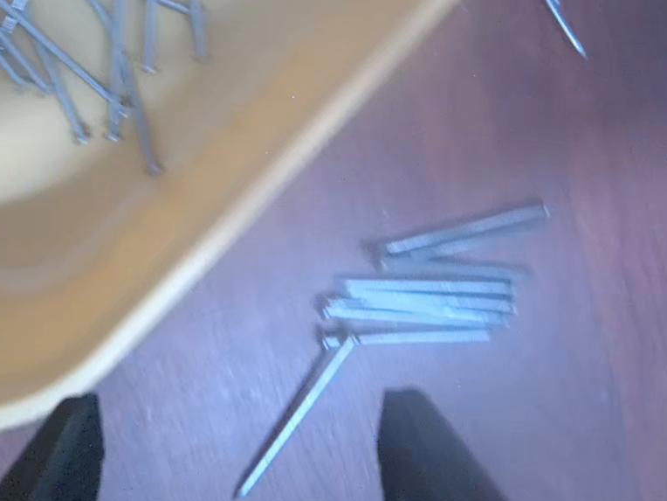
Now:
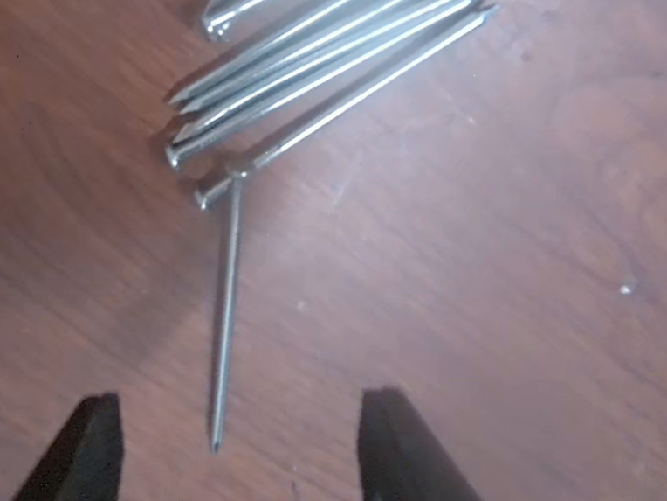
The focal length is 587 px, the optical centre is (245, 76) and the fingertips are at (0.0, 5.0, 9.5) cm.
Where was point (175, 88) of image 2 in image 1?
[348, 276]
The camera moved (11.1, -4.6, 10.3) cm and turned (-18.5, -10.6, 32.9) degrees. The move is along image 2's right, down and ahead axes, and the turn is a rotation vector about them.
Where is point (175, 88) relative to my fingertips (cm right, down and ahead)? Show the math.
Match in image 1: (348, 276)
Lens distortion: small
Corrected for the turn = (348, 276) rotated by (18.5, 10.6, -32.9) degrees = (497, -25)
Disparity in x = 497 - 175 = 322 px
Pixels from centre = 497 - 245 = 252 px
Depth = (focal length * move right - pixels from centre * move ahead) / disparity = (587 * 11.1 - 252 * 10.3) / 322 = (6515.7 - 2595.6) / 322 = 3920.1 / 322 = 12.2 cm
Right of the camera = (x - centre x) * depth / focal length = (175 - 245) * 12.2 / 587 = -1.5 cm
Down from the camera = (y - centre y) * depth / focal length = (88 - 76) * 12.2 / 587 = 0.2 cm
Offset = (right, down, depth) - fingertips = (-1.5, 0.2, 12.2) - (0.0, 5.0, 9.5) = (-1.5, -4.8, 2.7) cm
Is that point where the fingertips would close? no
